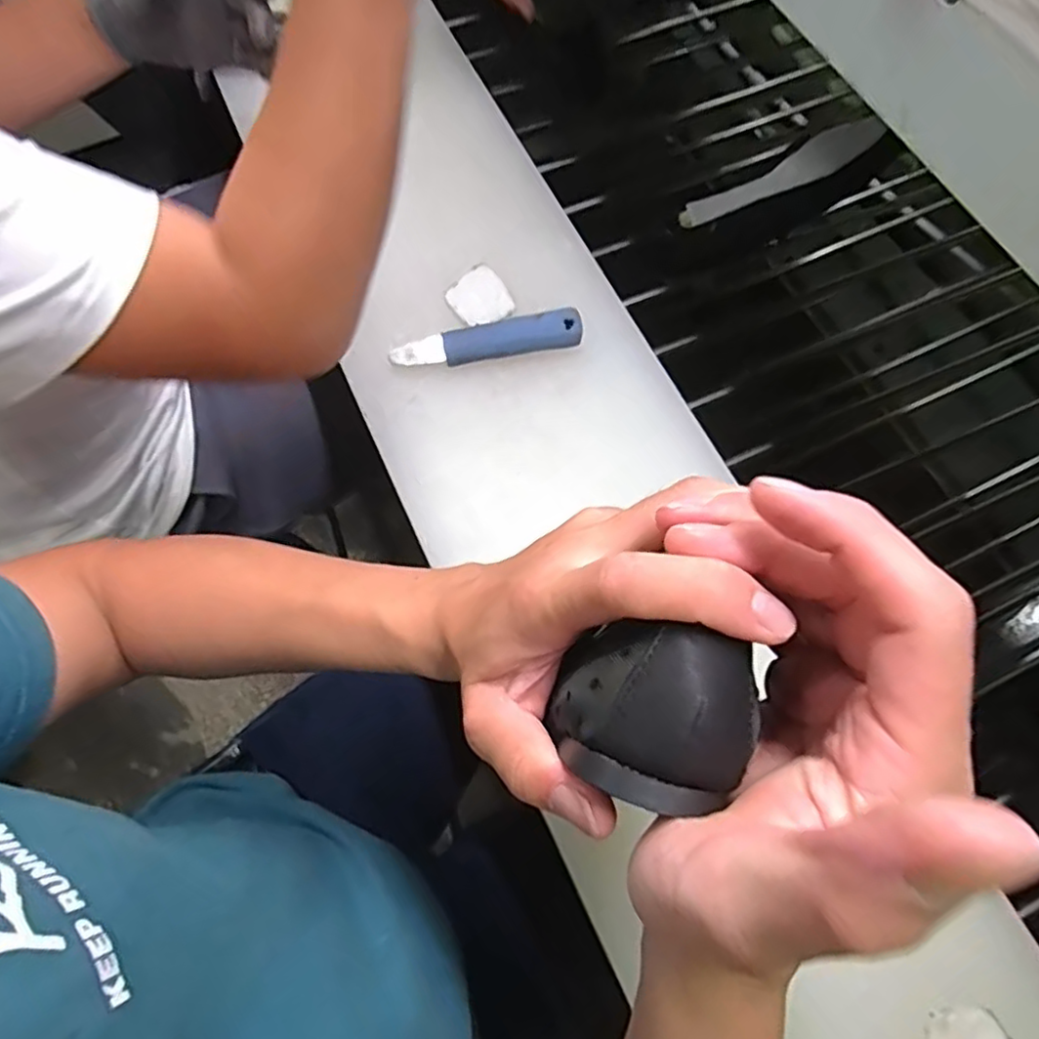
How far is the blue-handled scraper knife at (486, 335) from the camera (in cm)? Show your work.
Edges: (389, 356), (582, 326)
Physical size parallel to the image plane ≈ 16.1 cm
Size in the image = sqrt((582 - 389)^2 + (356 - 326)^2) = 195 px
Focal length ≈ 650 px
Distance = focal length * physical size / size in the image = 650 * 16.1 / 195 = 53.7 cm
